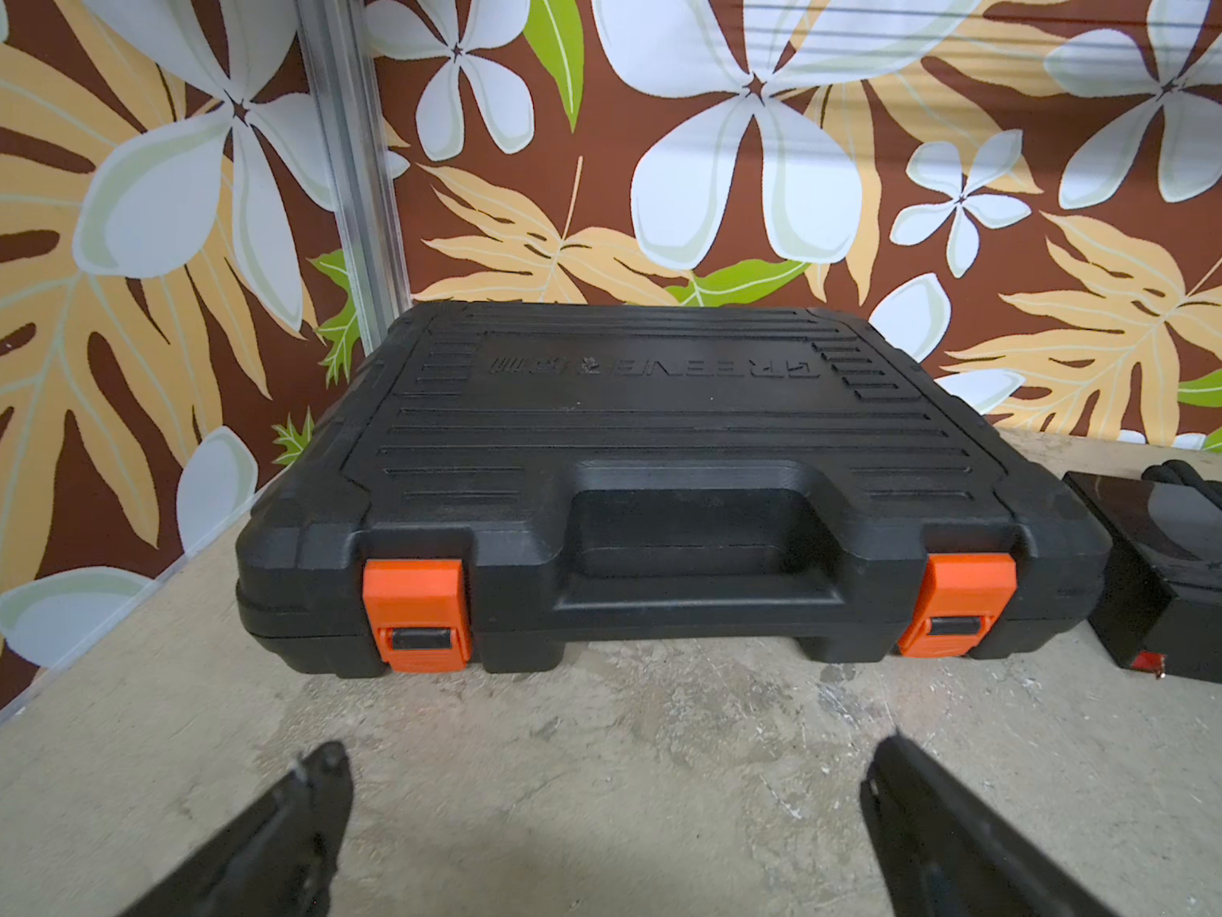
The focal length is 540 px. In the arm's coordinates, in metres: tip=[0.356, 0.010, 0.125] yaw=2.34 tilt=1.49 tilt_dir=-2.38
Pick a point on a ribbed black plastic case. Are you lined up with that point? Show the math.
Ribbed black plastic case: at (657, 462)
Where the gripper would land, going straight down: below the image
Error right in the image ≈ 0.019 m
Error up in the image ≈ 0.155 m
Image right, in the arm's axes = (cos(yaw), sin(yaw)) = (cos(2.34), sin(2.34)) = (-0.696, 0.718)
Image up, in the arm's axes = (-sin(yaw), cos(yaw)) = (-0.718, -0.696)
Move = error right × image right + error up × image up = 0.019 × (-0.696, 0.718) + 0.155 × (-0.718, -0.696) = (-0.125, -0.094) m
Target = tip + move = (0.356, 0.010) + (-0.125, -0.094) = (0.231, -0.084) m
Distance to move = √((-0.125)² + (-0.094)²) = 0.156 m
Lined up (within 0.02 m)? 0.156 ≥ 0.02, so no
